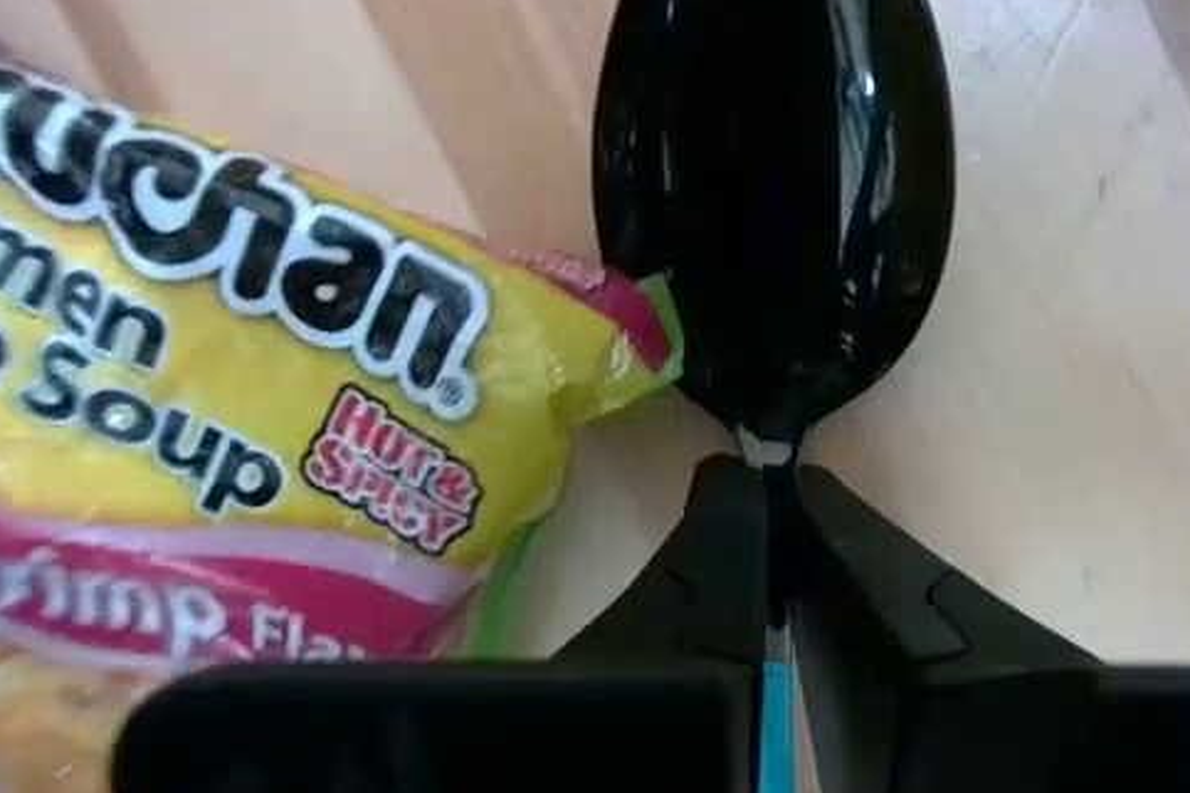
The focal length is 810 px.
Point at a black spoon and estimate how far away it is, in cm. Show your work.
Position in the image: (771, 114)
Edges: (598, 226), (949, 226)
Span in pixels = 949 - 598 = 351 px
Actual span ≈ 4.4 cm
Distance from the camera = focal length * actual span / span in pixels = 810 * 4.4 / 351 = 10.2 cm
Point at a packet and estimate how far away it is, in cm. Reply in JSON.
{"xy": [255, 391], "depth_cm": 9.3}
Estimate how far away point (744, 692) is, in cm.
3.6
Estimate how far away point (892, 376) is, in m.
0.111
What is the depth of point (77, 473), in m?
0.091
